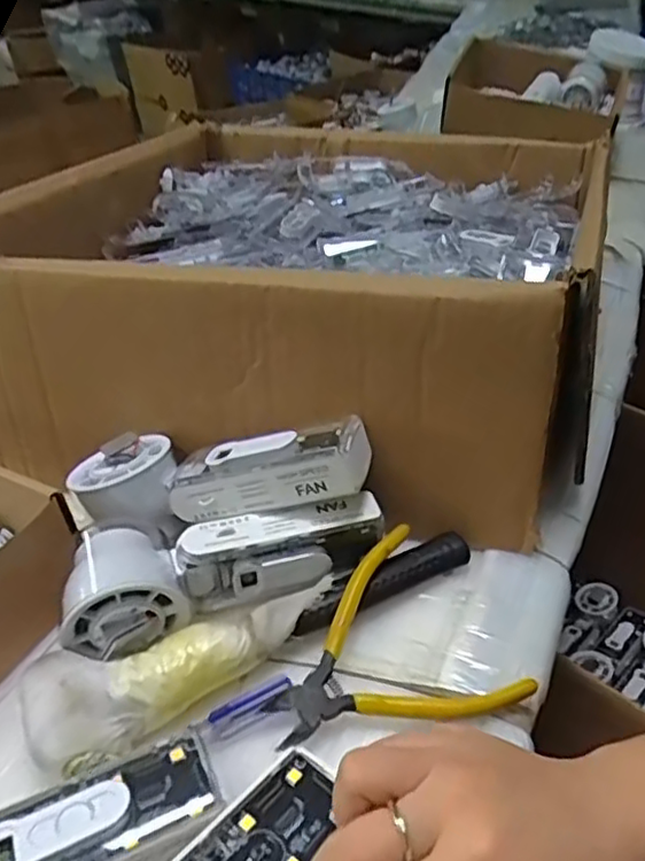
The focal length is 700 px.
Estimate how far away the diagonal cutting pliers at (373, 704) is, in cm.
33.6
